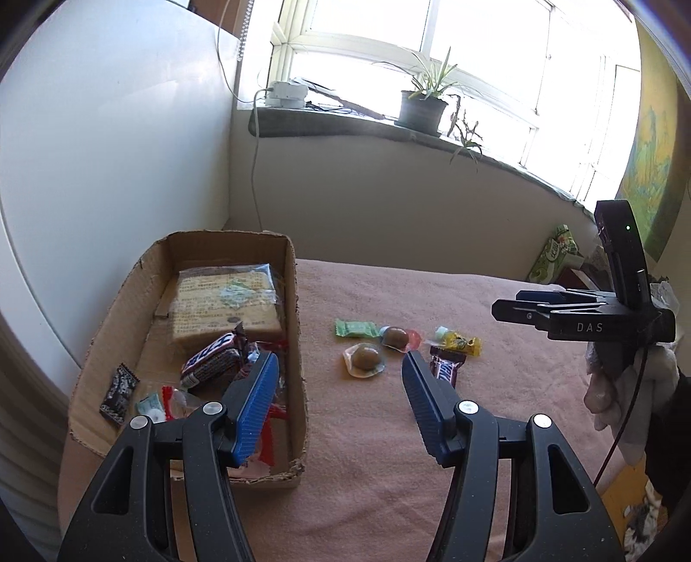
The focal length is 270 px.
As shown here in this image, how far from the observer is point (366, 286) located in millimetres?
355

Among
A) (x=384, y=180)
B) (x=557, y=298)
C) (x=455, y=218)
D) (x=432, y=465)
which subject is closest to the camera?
(x=432, y=465)

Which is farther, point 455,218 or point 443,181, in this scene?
point 455,218

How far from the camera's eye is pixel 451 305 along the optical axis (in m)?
0.35

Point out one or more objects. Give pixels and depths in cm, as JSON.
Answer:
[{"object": "cardboard box", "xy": [293, 329], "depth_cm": 21.2}, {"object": "green box", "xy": [553, 259], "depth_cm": 82.5}, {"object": "wrapped biscuit block", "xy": [225, 302], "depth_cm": 23.6}, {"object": "potted plant", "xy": [421, 105], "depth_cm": 58.6}]

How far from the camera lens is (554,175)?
141.2cm

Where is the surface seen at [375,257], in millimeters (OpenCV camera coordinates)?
(110, -91, 832)

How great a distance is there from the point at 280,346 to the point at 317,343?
0.172 feet

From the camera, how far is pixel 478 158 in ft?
2.14

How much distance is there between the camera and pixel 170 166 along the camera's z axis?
32.7 cm

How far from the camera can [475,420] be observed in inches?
2.61

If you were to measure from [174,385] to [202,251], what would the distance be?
6.79 inches

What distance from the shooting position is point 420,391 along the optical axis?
8.9 centimetres

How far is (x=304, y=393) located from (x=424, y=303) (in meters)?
0.24

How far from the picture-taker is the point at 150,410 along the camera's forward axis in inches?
6.27

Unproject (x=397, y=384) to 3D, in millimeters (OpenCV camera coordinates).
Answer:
(56, 95, 245)

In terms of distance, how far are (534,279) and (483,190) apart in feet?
1.72

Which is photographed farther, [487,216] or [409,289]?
[487,216]
